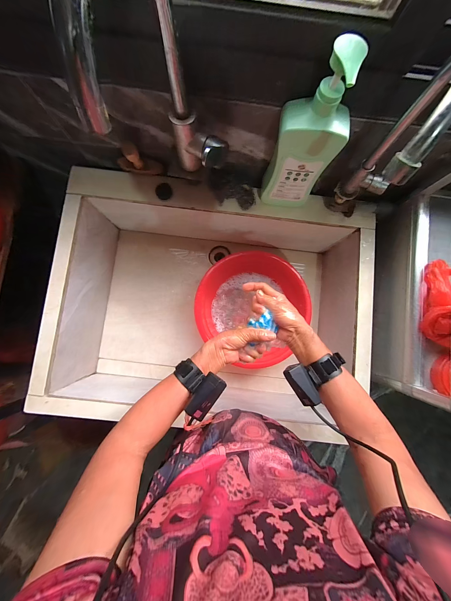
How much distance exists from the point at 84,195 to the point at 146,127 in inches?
8.44

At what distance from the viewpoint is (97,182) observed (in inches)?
20.10

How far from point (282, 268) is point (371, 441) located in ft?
1.410

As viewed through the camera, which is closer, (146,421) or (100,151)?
(146,421)

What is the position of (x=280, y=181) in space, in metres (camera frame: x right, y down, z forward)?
(0.109, -0.239, 0.441)

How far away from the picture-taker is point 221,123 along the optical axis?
1.316 feet

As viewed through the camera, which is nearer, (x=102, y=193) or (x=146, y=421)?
(x=146, y=421)

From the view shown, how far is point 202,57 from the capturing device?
30.3 centimetres

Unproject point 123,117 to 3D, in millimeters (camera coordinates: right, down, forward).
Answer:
(-190, -339, 407)

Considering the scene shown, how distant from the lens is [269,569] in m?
0.190

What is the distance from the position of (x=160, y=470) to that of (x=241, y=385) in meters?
0.360

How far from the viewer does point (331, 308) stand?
2.046 ft

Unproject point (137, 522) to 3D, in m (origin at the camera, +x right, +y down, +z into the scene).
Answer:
(-0.093, 0.235, 0.239)

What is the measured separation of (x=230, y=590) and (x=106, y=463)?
0.609 feet

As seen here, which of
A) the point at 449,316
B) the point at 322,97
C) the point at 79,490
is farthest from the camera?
the point at 449,316

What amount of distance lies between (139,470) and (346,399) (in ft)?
1.049

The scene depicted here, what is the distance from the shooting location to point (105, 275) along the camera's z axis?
638mm

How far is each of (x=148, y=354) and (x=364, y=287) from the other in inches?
23.58

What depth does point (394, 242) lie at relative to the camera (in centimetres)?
52.0

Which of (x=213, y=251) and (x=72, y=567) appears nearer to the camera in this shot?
(x=72, y=567)

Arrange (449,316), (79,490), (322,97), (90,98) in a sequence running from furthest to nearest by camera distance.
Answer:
(449,316)
(322,97)
(79,490)
(90,98)

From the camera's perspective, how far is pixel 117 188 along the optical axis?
20.41 inches

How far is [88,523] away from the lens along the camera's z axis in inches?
8.55
